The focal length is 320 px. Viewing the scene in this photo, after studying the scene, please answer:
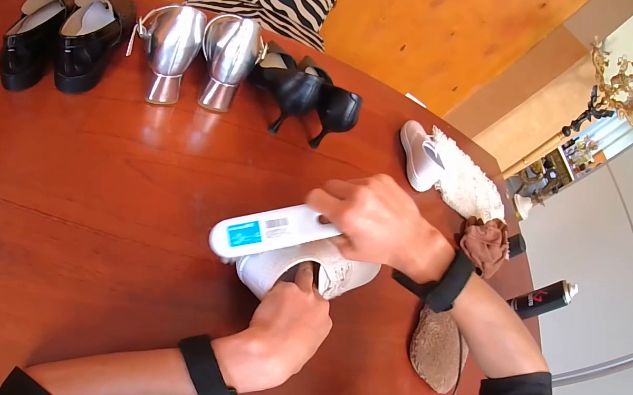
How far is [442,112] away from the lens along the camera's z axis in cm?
181.1

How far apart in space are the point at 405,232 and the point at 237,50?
0.275 metres

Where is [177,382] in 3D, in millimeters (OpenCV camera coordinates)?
(-92, 127, 180)

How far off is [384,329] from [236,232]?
0.789 feet

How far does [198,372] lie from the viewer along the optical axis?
186 mm

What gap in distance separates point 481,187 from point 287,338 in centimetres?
72.9

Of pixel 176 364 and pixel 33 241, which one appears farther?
pixel 33 241

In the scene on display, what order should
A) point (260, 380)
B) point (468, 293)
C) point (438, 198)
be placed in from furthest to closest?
point (438, 198)
point (468, 293)
point (260, 380)

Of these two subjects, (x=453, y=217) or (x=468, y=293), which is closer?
(x=468, y=293)

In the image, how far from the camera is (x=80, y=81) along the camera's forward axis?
32.0 centimetres

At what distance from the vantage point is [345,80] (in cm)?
63.6

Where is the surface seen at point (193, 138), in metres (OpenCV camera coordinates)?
(-0.192, -0.098, 0.484)

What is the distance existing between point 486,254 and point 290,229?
0.453 m

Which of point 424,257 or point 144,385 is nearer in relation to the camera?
point 144,385

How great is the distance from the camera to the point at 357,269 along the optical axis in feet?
1.194

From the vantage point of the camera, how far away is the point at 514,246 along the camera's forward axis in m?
0.710

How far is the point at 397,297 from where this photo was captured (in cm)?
41.4

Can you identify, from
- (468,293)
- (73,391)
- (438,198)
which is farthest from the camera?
(438,198)

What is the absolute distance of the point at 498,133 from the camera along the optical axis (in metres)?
1.699

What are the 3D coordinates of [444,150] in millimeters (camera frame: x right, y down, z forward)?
(311, -119, 736)

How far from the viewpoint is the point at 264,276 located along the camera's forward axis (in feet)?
0.950

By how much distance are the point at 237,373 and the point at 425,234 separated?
0.639 ft

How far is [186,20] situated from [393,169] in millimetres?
422
